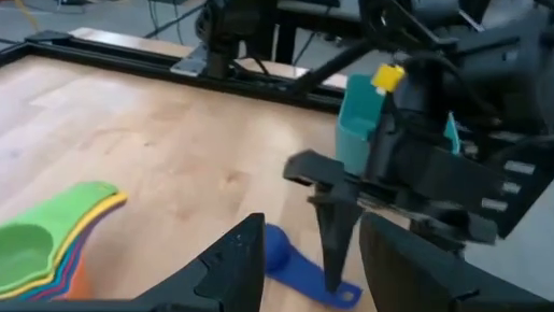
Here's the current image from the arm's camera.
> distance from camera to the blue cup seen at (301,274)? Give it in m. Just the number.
0.324
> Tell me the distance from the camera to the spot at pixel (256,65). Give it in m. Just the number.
0.704
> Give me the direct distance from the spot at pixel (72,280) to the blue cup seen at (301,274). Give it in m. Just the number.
0.189
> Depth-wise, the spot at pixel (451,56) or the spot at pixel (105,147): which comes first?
spot at pixel (451,56)
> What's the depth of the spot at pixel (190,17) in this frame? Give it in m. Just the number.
3.687
